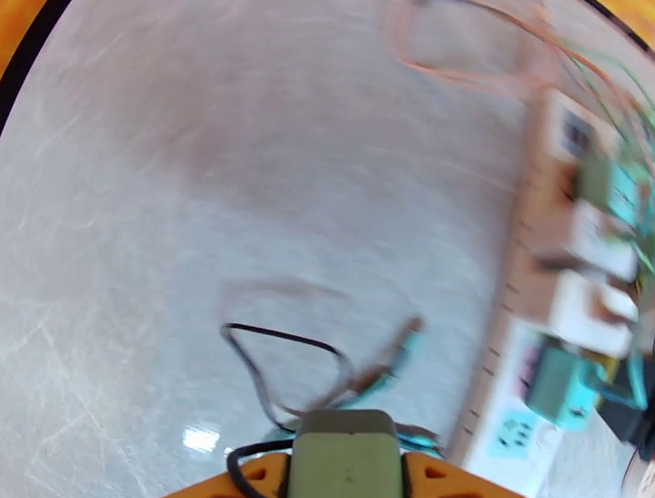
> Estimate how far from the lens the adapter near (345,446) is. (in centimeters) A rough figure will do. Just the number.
7
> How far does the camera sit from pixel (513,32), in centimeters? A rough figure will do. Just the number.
25
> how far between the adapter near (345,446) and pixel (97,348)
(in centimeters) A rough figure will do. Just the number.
21
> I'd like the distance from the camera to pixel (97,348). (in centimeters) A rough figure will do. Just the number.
22
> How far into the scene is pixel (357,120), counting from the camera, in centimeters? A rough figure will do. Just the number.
24
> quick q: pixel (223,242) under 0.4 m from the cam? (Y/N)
Y
